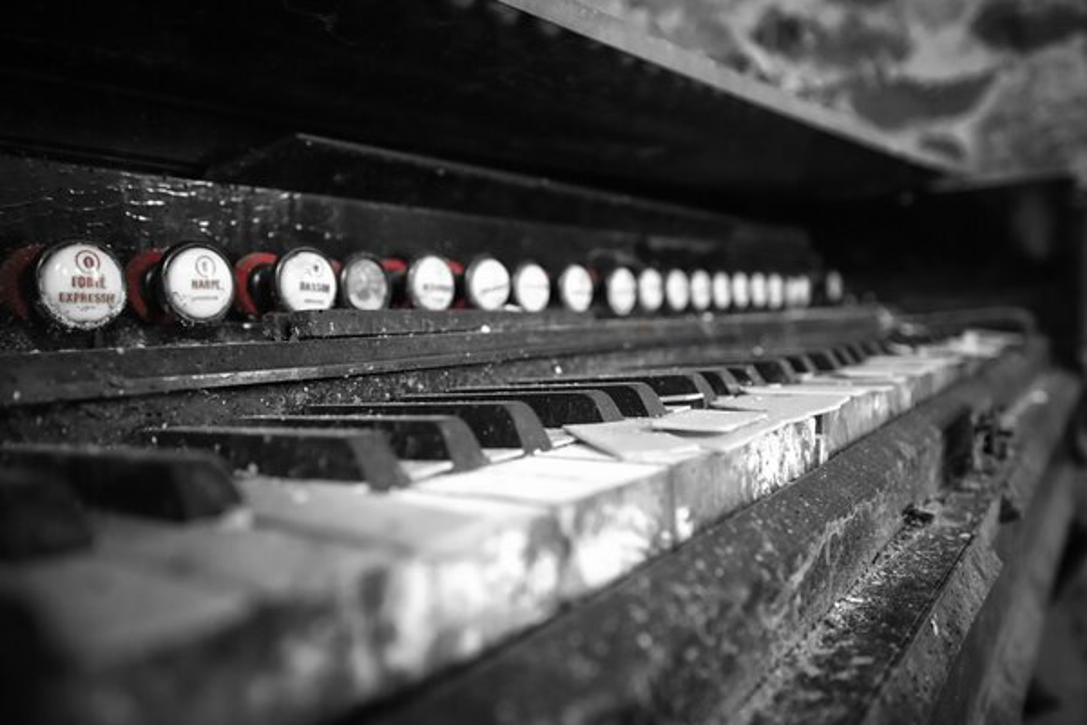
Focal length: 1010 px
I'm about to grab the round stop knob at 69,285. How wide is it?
0.9 in.
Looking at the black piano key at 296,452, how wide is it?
0.4 in.
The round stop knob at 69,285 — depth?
10.2 in.
